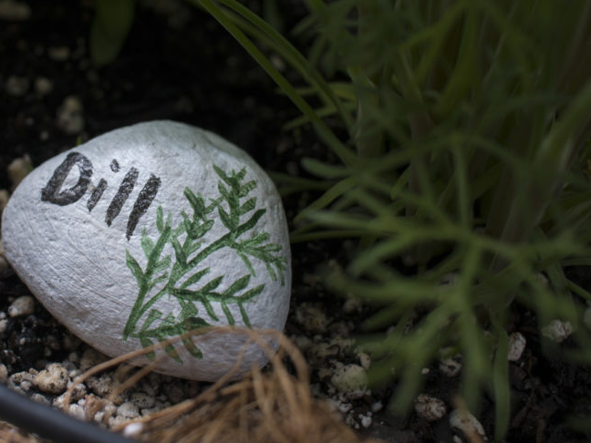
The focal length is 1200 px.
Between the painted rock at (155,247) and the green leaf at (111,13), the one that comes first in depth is the painted rock.
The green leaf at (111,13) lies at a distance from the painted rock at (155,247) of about 100 mm.
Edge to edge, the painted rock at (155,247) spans 71 mm.
